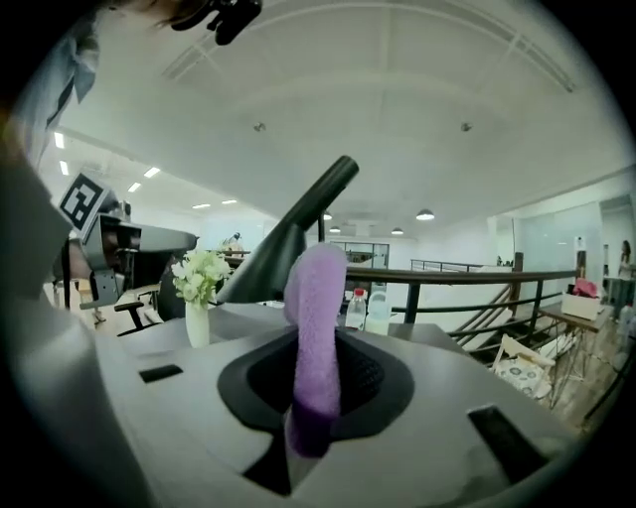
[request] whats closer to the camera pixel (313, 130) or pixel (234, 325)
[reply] Pixel (234, 325)
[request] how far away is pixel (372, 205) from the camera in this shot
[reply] 5.67 m
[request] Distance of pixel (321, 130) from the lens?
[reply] 2.51 m
